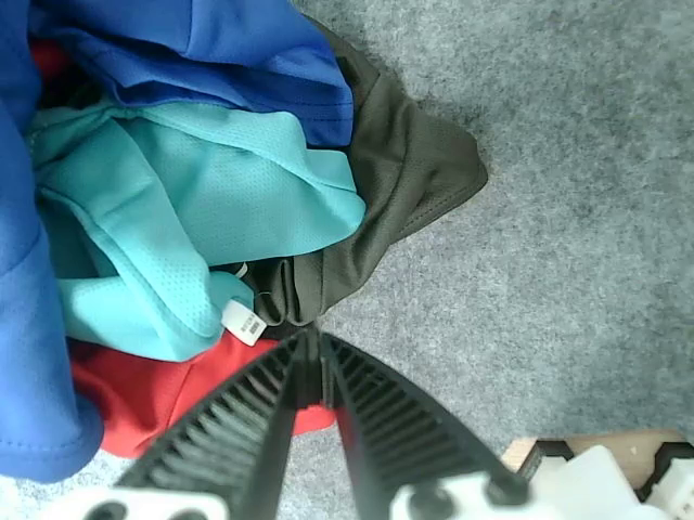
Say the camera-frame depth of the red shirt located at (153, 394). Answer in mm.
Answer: I'd estimate 175 mm.
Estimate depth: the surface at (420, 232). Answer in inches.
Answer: I'd estimate 9.1 in.
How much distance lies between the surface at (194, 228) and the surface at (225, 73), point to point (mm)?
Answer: The distance is about 55 mm.
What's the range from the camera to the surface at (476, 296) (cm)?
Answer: It's 23.1 cm away.
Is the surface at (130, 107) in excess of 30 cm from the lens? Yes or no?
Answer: No
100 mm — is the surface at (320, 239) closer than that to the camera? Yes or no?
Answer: No
